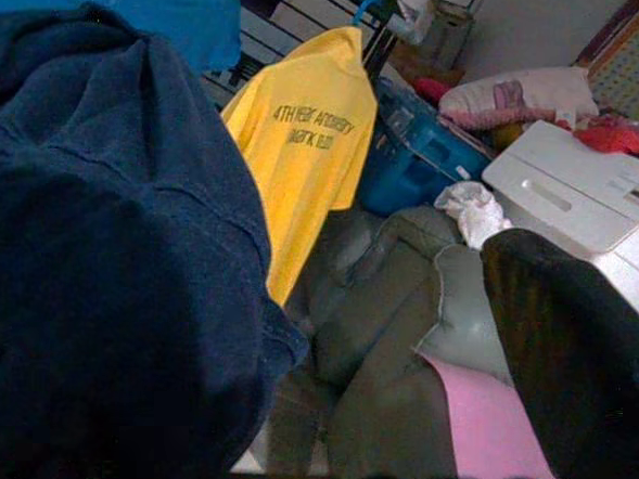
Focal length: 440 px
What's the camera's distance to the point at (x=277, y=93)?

0.651m.

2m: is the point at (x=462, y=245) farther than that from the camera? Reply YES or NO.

NO.

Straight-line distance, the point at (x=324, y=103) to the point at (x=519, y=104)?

0.735m.

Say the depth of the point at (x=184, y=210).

0.107m.

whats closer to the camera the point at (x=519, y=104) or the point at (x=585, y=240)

The point at (x=585, y=240).

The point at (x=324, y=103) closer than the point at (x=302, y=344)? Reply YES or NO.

NO.

